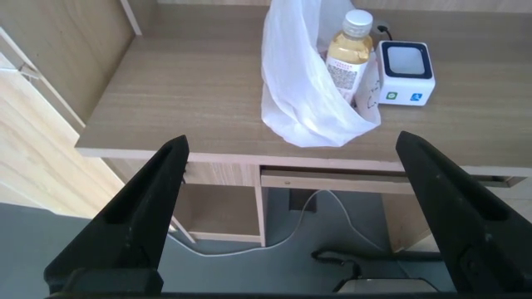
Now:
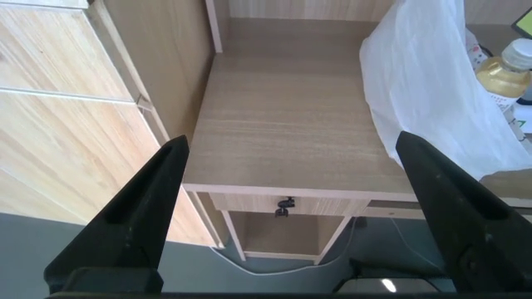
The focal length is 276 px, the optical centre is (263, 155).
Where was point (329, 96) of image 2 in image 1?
[230, 73]
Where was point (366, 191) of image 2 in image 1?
[239, 154]
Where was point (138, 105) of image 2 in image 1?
[22, 72]
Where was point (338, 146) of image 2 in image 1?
[225, 116]
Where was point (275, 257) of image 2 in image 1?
[223, 238]
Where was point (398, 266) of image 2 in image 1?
[342, 247]
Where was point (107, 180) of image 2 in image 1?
[34, 156]
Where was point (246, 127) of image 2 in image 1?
[145, 100]
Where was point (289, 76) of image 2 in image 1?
[198, 56]
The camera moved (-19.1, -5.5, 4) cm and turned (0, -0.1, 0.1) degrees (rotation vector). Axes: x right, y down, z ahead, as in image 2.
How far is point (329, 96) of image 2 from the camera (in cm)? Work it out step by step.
Same point in image 1: (230, 73)
Lens distortion: small
Without the rotation = (230, 73) rotated by (0, 0.1, -0.1) degrees = (230, 73)
Shift in x = 230 - 329 = -99 px
Pixels from centre = 230 - 263 = -33 px
Depth = (focal length × move right - pixels from centre × move ahead) / shift = (276 × (-19.1) - (-33) × 4) / (-99) = (-5271.6 - (-132)) / (-99) = -5139.6 / (-99) = 51.9 cm
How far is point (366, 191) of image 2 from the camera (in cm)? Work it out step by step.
Same point in image 1: (239, 154)
Lens distortion: small
Without the rotation = (239, 154) rotated by (0, 0.1, -0.1) degrees = (239, 154)
Shift in x = 239 - 366 = -127 px
Pixels from centre = 239 - 263 = -24 px
Depth = (focal length × move right - pixels from centre × move ahead) / shift = (276 × (-19.1) - (-24) × 4) / (-127) = (-5271.6 - (-96)) / (-127) = -5175.6 / (-127) = 40.8 cm
